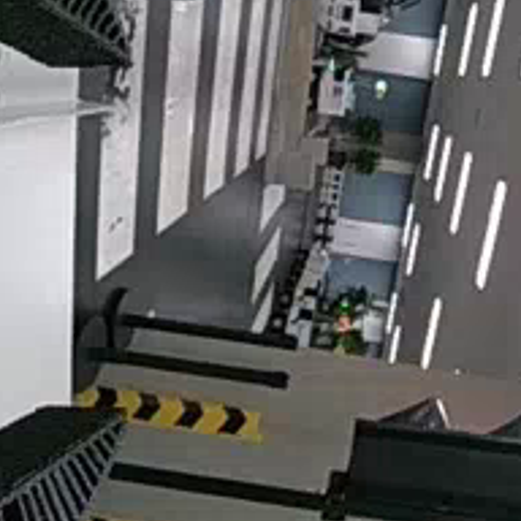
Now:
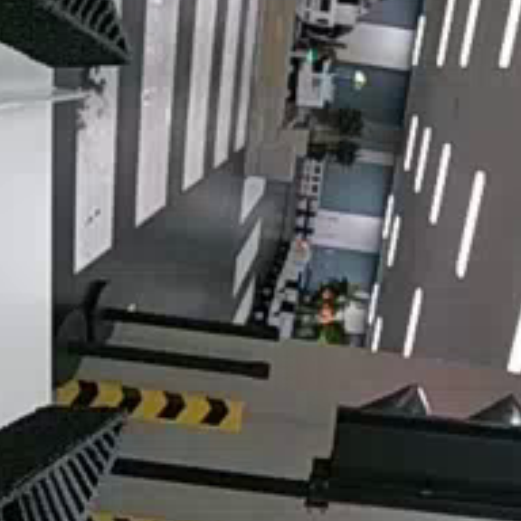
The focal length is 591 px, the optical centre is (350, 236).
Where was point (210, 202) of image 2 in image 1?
[230, 209]
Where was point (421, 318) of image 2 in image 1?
[440, 329]
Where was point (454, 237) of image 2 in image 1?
[474, 247]
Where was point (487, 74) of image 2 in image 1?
[509, 84]
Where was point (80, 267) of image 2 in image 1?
[101, 274]
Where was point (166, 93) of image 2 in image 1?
[189, 103]
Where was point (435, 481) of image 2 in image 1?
[454, 498]
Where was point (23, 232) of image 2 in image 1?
[44, 244]
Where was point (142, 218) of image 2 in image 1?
[163, 225]
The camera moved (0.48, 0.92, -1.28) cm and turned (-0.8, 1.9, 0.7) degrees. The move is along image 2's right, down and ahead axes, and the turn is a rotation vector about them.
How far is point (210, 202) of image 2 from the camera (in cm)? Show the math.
Same point in image 1: (230, 209)
Lens distortion: small
Corrected for the turn = (230, 209) rotated by (0.8, -1.9, -0.7) degrees = (209, 202)
Shift in x = 209 − 210 = -1 px, too small to triangulate
Estimated depth ≈ 514.8 cm
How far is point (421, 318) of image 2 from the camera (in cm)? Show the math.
Same point in image 1: (440, 329)
Lens distortion: small
Corrected for the turn = (440, 329) rotated by (0.8, -1.9, -0.7) degrees = (421, 319)
Shift in y = 319 − 318 = 1 px, too small to triangulate
Estimated depth ≈ 867.2 cm
